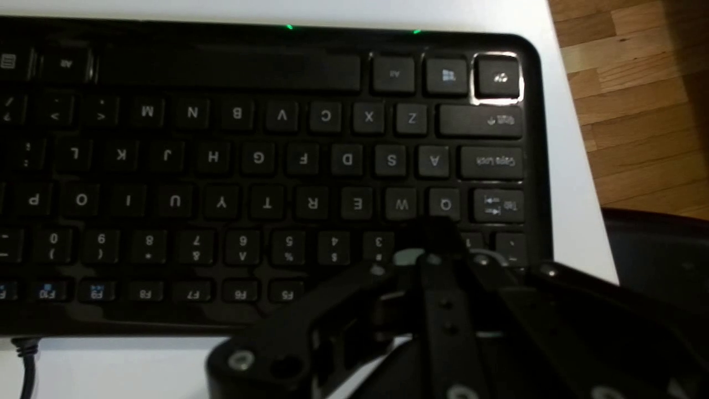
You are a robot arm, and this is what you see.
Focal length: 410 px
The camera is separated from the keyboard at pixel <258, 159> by 17 cm.
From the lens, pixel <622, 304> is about 10 cm away.
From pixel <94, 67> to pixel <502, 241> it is 19 cm.
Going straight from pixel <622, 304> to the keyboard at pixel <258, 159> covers 14 cm.
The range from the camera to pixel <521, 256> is 17 cm.
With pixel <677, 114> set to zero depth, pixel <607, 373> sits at -87 cm.
